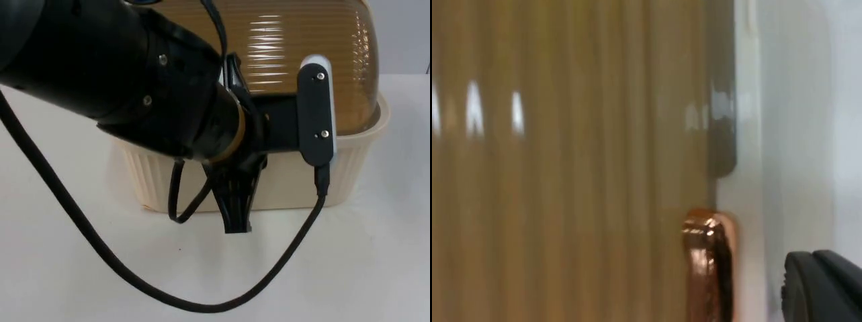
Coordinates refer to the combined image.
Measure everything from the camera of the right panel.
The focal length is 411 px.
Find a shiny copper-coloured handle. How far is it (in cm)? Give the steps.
Location: (711, 265)
Edge pixels: (687, 267), (732, 264)
Apparent span = √((732 - 687)² + (267 - 264)²) = 45 px
Actual span ≈ 1.4 cm
Depth = focal length × actual span / apparent span = 411 × 1.4 / 45 = 12.8 cm
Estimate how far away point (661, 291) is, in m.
0.12
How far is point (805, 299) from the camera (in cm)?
9.3
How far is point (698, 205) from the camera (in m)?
0.13
